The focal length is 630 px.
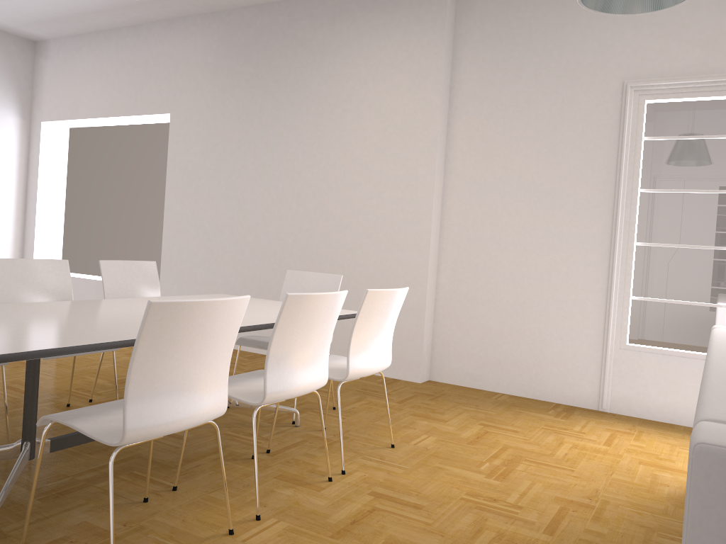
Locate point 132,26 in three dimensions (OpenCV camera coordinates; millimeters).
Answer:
(-2663, -2683, 7254)

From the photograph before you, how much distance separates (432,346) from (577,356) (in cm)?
123

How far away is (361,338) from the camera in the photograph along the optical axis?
322cm

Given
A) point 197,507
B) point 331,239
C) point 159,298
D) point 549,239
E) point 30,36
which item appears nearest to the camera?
point 197,507

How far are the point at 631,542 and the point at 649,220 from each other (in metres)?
2.79

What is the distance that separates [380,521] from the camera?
261 centimetres

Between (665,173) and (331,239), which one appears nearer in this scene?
(665,173)

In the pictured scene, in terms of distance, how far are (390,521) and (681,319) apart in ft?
10.00

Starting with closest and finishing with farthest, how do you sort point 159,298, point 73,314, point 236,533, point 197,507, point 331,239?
point 236,533 < point 197,507 < point 73,314 < point 159,298 < point 331,239

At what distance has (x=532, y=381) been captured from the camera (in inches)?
200

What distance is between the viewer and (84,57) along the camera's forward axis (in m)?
7.67

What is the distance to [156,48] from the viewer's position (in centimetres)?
705

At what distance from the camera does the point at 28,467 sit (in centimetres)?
294

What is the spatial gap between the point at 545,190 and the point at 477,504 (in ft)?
9.59

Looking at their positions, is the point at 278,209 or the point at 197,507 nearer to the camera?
the point at 197,507

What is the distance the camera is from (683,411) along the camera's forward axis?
14.9 ft

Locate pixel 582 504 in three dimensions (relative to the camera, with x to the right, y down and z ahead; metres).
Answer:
(1.03, 1.15, 2.94)

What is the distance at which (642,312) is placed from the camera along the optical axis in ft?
15.5

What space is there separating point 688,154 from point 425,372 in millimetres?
2677

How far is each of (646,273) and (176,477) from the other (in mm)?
3641

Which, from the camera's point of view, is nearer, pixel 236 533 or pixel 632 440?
pixel 236 533

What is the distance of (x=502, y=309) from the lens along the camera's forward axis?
5220mm

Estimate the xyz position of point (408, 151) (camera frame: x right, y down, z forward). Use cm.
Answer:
(39, -94, 547)
